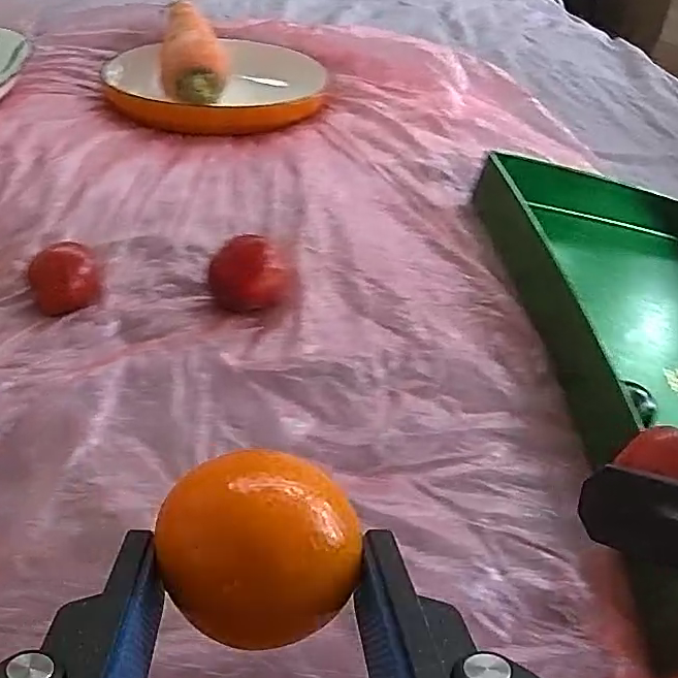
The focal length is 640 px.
> If the photo were mistakenly rotated 180 degrees and then flipped left-to-right, which side of centre would the carrot be on, right or left?
left
> Suppose the image is mirrored across its horizontal midline. Is the carrot then right or left of centre?
left
> Sorting by position in the frame with the lowest in the image listed first, which of the orange at <258, 538> or the carrot comes first?
the orange
> If a horizontal line sweeps down the photo from its top edge, which would it touch first, the carrot or the orange at <258, 538>?
the carrot
